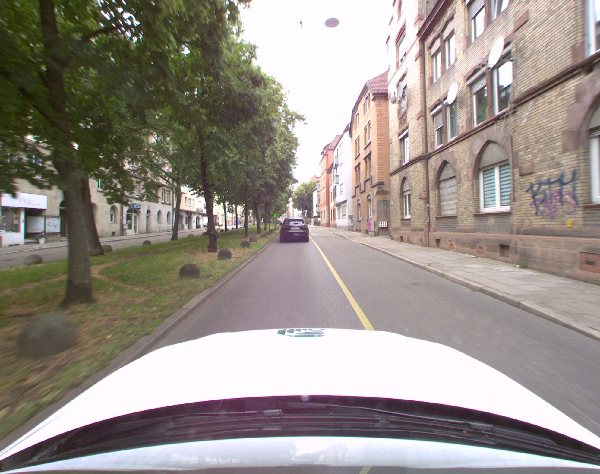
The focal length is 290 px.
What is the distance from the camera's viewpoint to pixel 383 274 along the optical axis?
26.8ft

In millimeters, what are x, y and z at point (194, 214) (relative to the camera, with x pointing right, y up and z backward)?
(-19785, 4174, -54214)

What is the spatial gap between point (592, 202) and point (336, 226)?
3860cm

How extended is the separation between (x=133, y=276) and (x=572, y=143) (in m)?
10.9

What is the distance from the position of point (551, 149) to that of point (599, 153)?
0.94 meters

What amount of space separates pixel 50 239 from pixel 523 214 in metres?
28.4

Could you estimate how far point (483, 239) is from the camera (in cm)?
1064

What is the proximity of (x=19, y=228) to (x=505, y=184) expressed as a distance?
27573 mm

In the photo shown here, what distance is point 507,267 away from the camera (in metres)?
8.61

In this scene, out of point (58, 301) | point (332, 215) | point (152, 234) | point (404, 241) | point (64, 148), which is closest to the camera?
point (64, 148)

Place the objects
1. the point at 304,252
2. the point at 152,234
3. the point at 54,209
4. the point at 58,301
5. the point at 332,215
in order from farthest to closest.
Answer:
1. the point at 332,215
2. the point at 152,234
3. the point at 54,209
4. the point at 304,252
5. the point at 58,301

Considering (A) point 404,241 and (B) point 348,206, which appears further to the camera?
(B) point 348,206

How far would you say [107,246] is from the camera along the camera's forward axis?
14181 mm

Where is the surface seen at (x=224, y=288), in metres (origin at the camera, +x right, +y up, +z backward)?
(-1.67, -1.11, -6.51)

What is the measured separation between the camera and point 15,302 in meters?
5.10

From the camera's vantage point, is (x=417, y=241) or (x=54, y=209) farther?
(x=54, y=209)

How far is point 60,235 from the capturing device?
76.4 feet

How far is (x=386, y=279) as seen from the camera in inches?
298

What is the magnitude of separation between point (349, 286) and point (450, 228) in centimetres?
857

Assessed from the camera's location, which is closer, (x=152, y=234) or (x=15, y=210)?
(x=15, y=210)

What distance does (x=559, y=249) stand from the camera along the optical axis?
7256 millimetres

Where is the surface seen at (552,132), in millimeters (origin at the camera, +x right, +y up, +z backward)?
(6364, 2610, -7283)

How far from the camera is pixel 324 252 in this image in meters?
13.3
